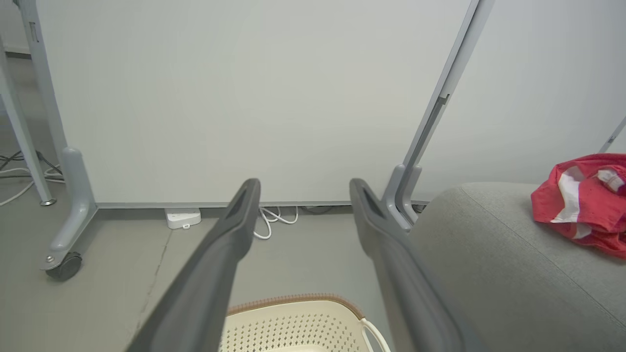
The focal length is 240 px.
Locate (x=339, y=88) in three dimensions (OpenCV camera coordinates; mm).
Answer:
(70, -215, 649)

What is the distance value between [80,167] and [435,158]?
107.6cm

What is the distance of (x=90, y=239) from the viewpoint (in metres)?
0.613

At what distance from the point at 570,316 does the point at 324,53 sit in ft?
2.199

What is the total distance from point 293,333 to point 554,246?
0.501 meters

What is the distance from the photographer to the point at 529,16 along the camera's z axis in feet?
2.190

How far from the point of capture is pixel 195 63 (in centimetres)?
52.8

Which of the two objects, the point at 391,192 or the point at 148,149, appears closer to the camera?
the point at 148,149

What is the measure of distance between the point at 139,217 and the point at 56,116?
0.342 m

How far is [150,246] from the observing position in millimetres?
638

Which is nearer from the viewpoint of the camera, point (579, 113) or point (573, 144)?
point (579, 113)

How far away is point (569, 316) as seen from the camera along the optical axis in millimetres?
329

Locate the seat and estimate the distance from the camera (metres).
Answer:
(489, 253), 0.454 metres

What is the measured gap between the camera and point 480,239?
1.565 feet

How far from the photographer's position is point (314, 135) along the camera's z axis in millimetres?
699

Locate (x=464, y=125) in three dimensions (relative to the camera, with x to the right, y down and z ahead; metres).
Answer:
(0.531, -0.149, 0.836)

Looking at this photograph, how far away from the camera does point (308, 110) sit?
65.7 centimetres

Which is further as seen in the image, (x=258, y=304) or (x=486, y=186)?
(x=486, y=186)
